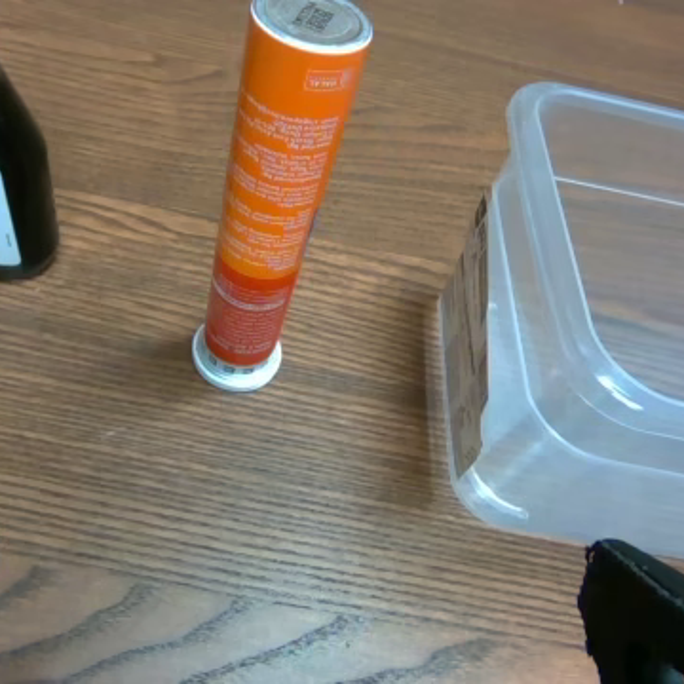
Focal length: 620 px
For the next grasp on the container at x=665, y=304, shift left or shift right? Right.
side-to-side offset of the orange tube bottle from fingertips 0.6 cm to the right.
What's the approach distance from the fingertips to the container at x=665, y=304? 21.5 cm.
The orange tube bottle: still ahead of the fingertips after they advance 3 cm in the direction they face? True or false? True.
